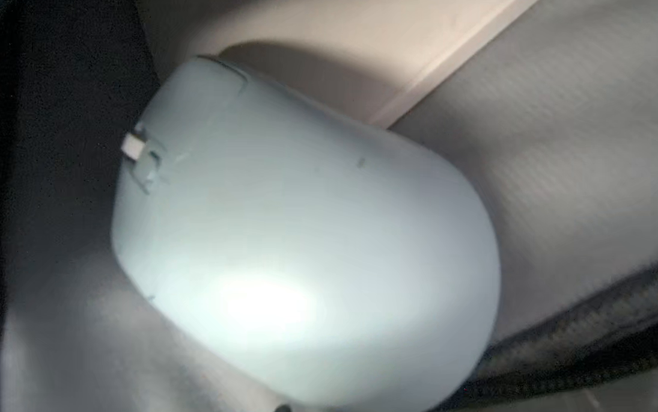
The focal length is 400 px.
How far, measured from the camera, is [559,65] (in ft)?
0.29

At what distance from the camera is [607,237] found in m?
0.08

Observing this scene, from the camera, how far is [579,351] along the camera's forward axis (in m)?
0.09

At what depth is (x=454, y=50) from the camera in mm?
97

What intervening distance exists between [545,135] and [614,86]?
0.051 feet

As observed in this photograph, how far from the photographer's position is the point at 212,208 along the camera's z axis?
0.281ft

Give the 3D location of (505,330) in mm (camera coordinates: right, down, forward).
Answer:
(41, 27, 93)

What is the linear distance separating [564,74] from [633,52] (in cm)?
1.3

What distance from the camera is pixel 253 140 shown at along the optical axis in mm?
87

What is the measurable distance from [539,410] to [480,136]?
2.35 inches

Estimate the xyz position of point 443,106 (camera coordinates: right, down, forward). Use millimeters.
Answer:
(29, -23, 101)

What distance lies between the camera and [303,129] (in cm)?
8.7

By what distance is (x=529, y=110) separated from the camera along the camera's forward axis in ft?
0.30

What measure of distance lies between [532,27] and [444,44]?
2.0 centimetres

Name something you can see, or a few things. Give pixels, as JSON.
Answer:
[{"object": "pale-blue mouse", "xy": [303, 251]}]
